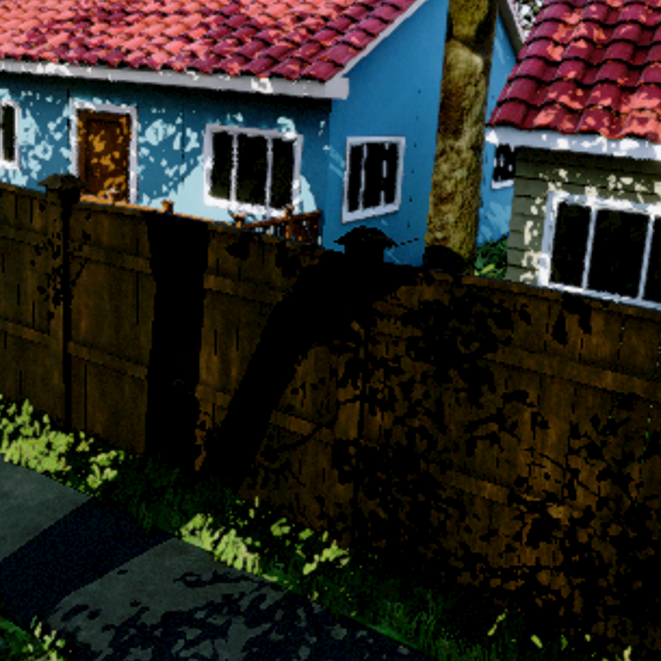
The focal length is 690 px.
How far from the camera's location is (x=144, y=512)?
249 inches

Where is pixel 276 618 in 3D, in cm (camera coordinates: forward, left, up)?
(531, 34, -198)

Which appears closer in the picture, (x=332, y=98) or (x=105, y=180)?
(x=332, y=98)

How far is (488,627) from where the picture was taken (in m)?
5.22

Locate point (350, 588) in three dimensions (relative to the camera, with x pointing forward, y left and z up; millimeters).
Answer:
(5585, -186, -1893)

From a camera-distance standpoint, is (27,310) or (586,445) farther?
(27,310)

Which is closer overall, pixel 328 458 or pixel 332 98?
pixel 328 458

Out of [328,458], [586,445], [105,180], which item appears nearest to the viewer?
[586,445]

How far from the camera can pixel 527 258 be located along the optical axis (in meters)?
9.40

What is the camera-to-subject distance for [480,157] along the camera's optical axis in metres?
6.14

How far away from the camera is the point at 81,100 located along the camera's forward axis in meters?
13.3

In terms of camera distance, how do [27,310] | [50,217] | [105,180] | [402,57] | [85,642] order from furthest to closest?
[105,180] → [402,57] → [27,310] → [50,217] → [85,642]

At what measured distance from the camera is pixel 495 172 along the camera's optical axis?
16.9 metres

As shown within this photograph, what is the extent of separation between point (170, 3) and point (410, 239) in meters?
6.76

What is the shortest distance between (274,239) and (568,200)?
5.00 meters

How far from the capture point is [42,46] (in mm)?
12944

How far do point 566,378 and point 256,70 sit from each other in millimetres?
7503

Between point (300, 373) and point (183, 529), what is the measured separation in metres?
1.63

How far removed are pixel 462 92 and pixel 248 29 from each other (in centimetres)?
684

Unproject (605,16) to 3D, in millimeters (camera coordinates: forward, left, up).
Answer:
(8972, -3919, 4469)

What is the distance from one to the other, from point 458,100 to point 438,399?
264 cm

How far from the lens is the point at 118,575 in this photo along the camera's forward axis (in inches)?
225

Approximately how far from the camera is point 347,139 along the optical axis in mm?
10861
